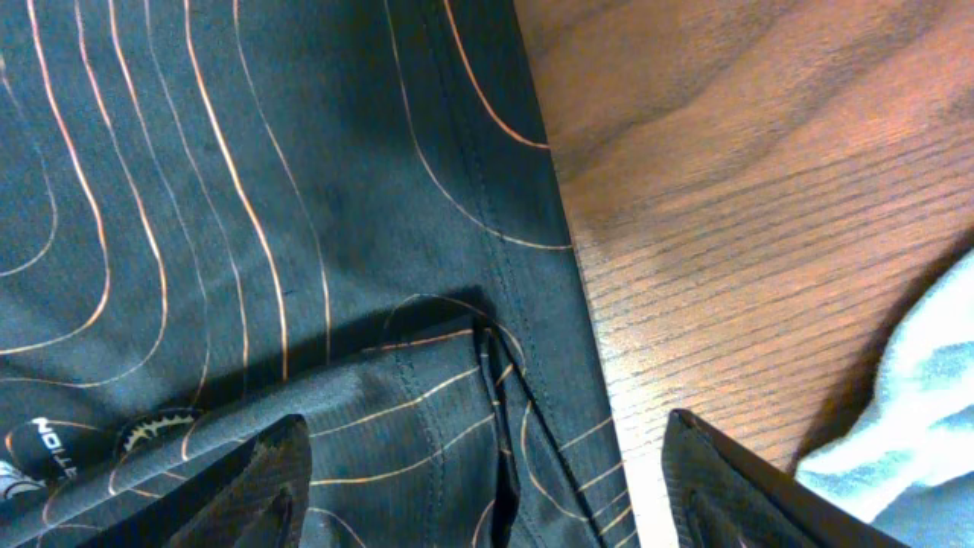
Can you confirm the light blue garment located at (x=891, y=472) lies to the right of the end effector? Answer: yes
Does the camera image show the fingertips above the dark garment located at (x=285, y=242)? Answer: no
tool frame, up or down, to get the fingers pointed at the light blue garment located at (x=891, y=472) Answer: down
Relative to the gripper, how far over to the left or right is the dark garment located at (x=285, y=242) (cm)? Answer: left 4.9 centimetres
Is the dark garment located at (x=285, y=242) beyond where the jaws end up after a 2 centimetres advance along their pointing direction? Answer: yes
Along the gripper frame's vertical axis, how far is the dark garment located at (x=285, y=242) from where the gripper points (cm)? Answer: up 2.7 centimetres
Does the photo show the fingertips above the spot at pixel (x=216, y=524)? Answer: yes
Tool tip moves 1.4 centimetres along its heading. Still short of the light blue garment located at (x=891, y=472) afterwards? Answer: yes
